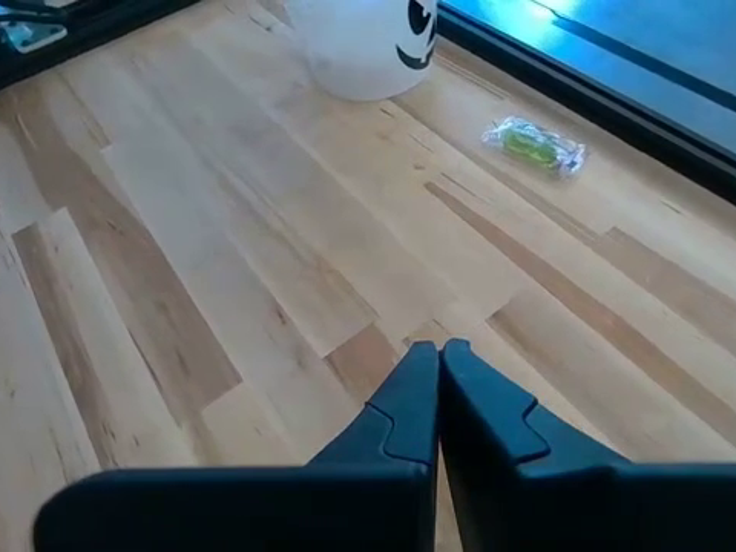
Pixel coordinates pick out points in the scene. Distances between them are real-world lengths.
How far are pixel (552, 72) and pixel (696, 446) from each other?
298 mm
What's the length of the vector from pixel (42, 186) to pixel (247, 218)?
195 mm
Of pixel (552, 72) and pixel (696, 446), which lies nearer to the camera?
pixel (696, 446)
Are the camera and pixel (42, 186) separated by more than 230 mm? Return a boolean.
true
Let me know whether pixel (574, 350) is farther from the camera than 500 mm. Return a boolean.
false
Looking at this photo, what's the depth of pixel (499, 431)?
65 mm
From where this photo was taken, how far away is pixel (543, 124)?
386 mm
